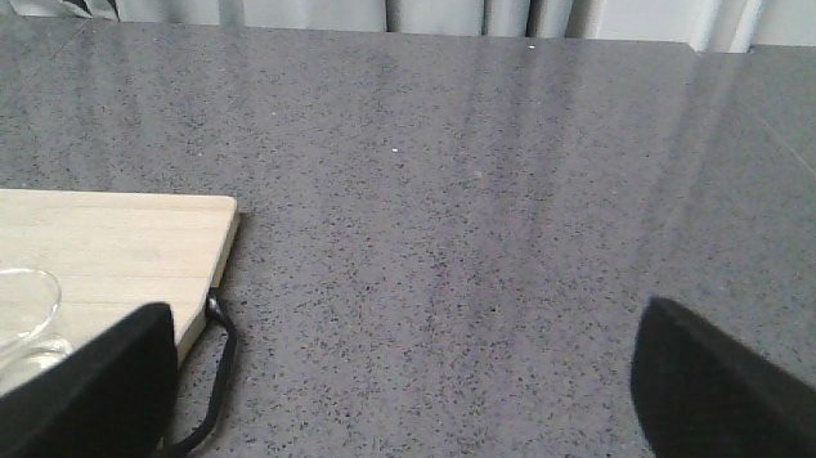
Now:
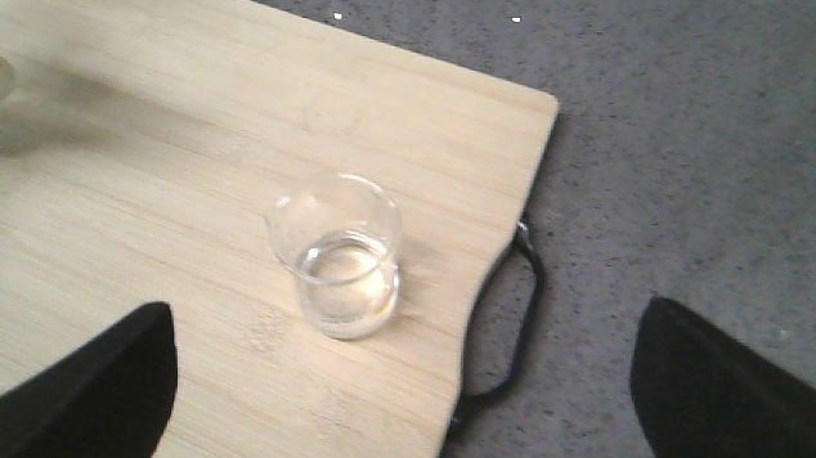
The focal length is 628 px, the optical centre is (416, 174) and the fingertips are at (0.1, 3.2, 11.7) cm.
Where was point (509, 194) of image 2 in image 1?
[196, 276]
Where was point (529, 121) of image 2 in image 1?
[212, 218]
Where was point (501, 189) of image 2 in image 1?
[188, 274]
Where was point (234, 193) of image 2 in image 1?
out of view
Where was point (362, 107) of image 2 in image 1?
[47, 244]
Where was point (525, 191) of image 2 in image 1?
[211, 270]
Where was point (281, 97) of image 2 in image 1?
out of view
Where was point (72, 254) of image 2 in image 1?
out of view
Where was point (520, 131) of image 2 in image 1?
[204, 228]
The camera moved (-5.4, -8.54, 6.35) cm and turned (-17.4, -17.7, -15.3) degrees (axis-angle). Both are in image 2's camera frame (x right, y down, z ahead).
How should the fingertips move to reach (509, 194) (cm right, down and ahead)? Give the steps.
In image 1: (196, 276)
Lens distortion: small
Without the rotation = (196, 276) rotated by (17.4, 17.7, 15.3) degrees = (404, 51)
Shift in y = 51 − 194 = -143 px
Pixels from centre = 51 − 174 = -123 px
Depth = (focal length × move down − pixels from centre × move ahead) / shift = (628 × (-8.54) − (-123) × 6.35) / (-143) = (-5363.12 − (-781.05)) / (-143) = -4582.07 / (-143) = 32.0 cm
Right of the camera = (x − centre x) × depth / focal length = (509 − 416) × 32.0 / 628 = 4.7 cm
Down from the camera = (y − centre y) × depth / focal length = (194 − 174) × 32.0 / 628 = 1.0 cm
From the fingertips = (right, down, depth) − fingertips = (4.7, 1.0, 32.0) − (0.1, 3.2, 11.7) = (4.6, -2.2, 20.3) cm
Between the fingers? no
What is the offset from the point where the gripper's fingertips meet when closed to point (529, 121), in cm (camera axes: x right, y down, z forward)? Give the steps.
In image 1: (212, 218)
Lens distortion: small
Without the rotation = (212, 218) rotated by (17.4, 17.7, 15.3) degrees = (430, -2)
Shift in y = -2 − 121 = -123 px
Pixels from centre = -2 − 174 = -176 px
Depth = (focal length × move down − pixels from centre × move ahead) / shift = (628 × (-8.54) − (-176) × 6.35) / (-123) = (-5363.12 − (-1117.6)) / (-123) = -4245.52 / (-123) = 34.5 cm
Right of the camera = (x − centre x) × depth / focal length = (529 − 416) × 34.5 / 628 = 6.2 cm
Down from the camera = (y − centre y) × depth / focal length = (121 − 174) × 34.5 / 628 = -2.9 cm
From the fingertips = (right, down, depth) − fingertips = (6.2, -2.9, 34.5) − (0.1, 3.2, 11.7) = (6.1, -6.1, 22.8) cm
Between the fingers? no
